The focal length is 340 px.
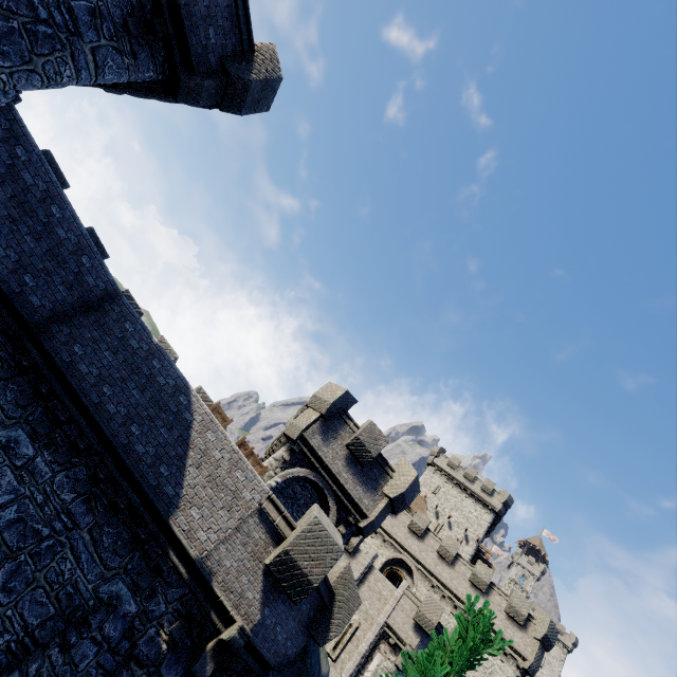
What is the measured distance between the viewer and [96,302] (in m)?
11.0

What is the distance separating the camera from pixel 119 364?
10.5m

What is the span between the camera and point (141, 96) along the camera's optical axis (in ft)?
47.4

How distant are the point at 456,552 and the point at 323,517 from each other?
24784mm

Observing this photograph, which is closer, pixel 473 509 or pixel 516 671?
pixel 516 671

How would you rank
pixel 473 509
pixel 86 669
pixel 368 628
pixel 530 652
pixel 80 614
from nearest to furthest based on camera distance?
pixel 86 669, pixel 80 614, pixel 368 628, pixel 530 652, pixel 473 509

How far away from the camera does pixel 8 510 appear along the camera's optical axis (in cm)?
859

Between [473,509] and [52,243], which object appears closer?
[52,243]

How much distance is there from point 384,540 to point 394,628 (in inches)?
315

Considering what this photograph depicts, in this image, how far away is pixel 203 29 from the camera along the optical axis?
899 centimetres

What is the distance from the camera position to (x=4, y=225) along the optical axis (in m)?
9.19

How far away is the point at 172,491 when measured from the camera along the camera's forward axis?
9578 mm

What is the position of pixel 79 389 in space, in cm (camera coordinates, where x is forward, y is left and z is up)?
(985, 753, -149)

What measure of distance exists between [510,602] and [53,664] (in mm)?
30461

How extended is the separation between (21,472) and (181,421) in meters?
3.98

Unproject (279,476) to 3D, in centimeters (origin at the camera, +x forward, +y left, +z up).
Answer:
(1492, 259, -609)

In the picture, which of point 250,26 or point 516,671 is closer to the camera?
point 250,26

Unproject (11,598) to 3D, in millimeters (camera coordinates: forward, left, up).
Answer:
(7961, 7700, -6108)

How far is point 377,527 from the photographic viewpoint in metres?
15.5

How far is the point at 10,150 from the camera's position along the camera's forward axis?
8945 millimetres

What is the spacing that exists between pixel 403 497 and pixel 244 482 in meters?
8.67

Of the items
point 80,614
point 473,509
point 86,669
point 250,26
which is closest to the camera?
point 86,669

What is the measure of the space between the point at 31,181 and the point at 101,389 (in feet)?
19.9
